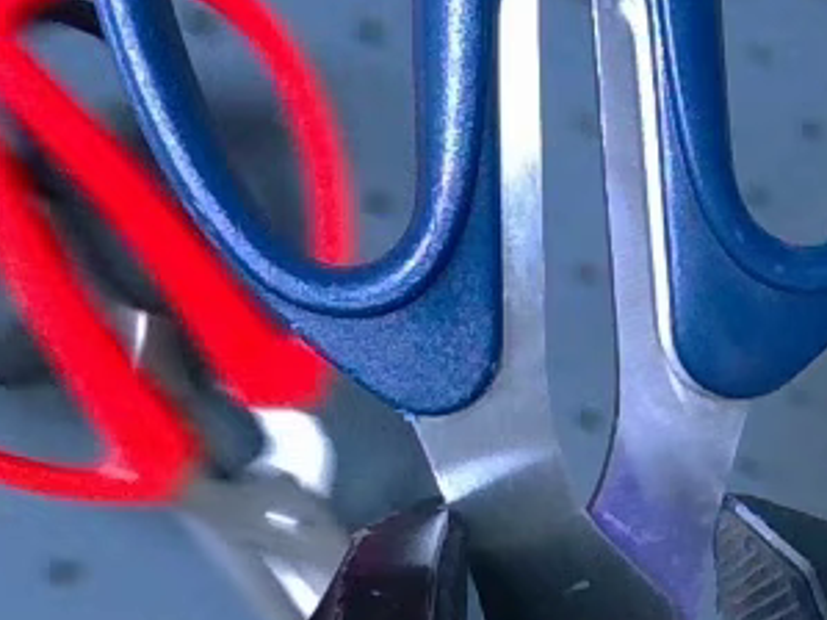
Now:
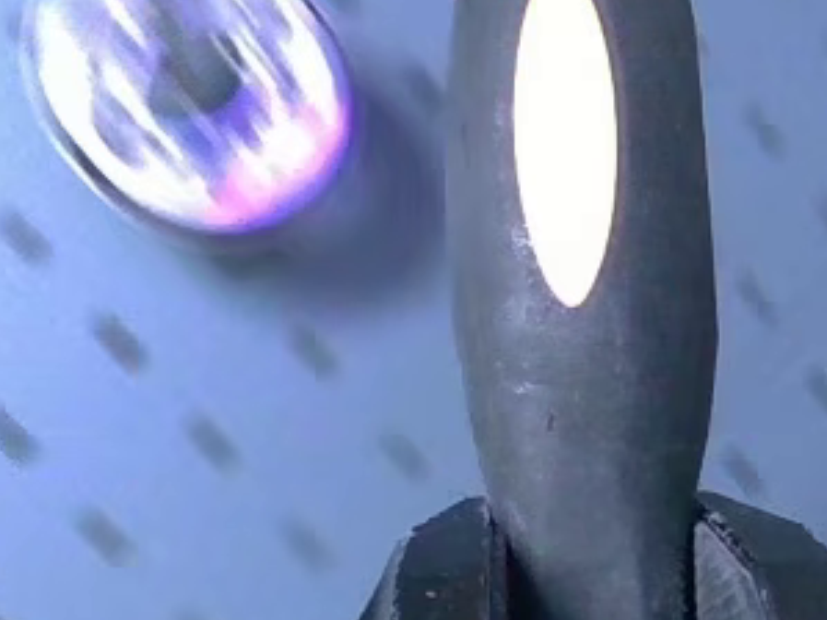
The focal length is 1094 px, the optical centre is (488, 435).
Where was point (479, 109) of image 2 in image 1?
moved
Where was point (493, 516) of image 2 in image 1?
on the gripper
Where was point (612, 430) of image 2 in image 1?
moved
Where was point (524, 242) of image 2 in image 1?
moved
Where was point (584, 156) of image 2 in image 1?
out of view
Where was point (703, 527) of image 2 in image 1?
on the gripper
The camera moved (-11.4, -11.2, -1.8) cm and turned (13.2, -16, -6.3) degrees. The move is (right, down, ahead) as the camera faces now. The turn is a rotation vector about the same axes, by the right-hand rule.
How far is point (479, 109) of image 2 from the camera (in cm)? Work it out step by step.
In image 1: it moved, so can't triangulate
Depth ≈ 10.0 cm
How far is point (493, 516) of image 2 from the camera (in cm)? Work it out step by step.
In image 1: it moves with the camera, so can't triangulate
Depth ≈ 9.4 cm
